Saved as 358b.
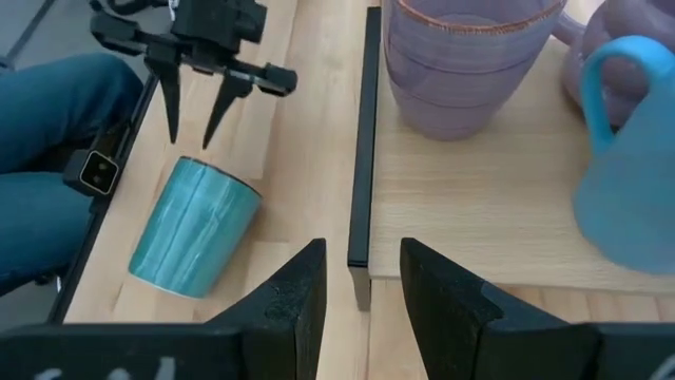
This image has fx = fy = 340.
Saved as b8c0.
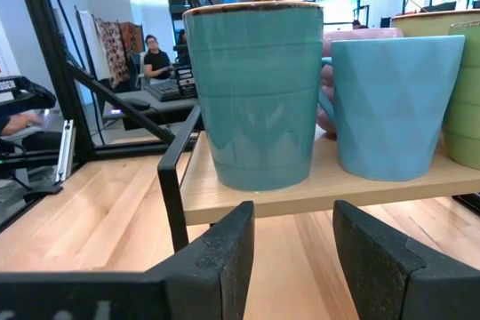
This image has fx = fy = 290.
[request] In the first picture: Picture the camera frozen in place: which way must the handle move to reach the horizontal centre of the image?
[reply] Left
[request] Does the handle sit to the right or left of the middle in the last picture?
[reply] Right
